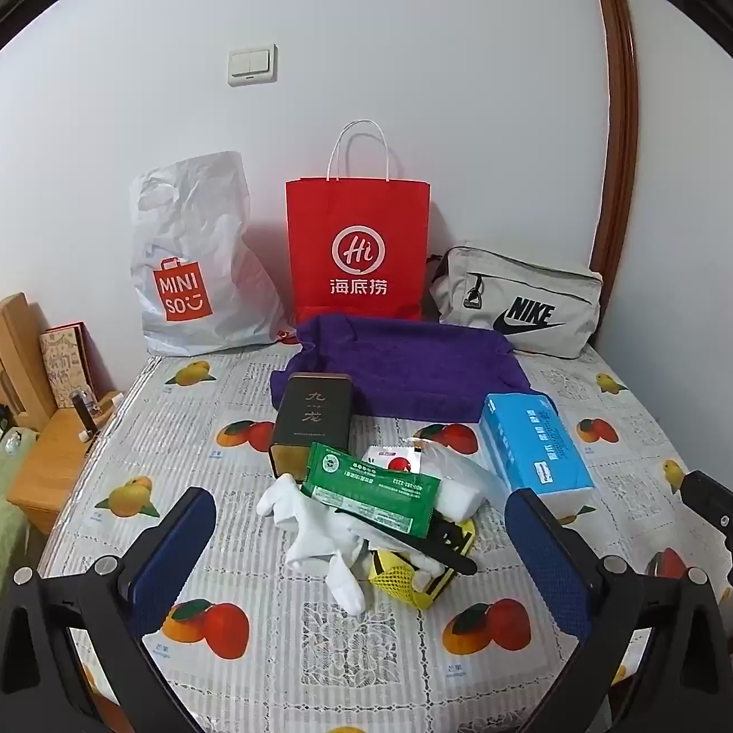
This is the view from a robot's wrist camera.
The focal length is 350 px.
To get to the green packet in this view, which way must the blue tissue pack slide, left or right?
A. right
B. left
B
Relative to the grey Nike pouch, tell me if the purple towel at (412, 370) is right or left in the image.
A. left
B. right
A
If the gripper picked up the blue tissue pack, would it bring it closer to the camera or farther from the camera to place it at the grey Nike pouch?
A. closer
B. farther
B
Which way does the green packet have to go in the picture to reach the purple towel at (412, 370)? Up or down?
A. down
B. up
B
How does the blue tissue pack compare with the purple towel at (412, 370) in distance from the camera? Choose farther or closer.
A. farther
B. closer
B
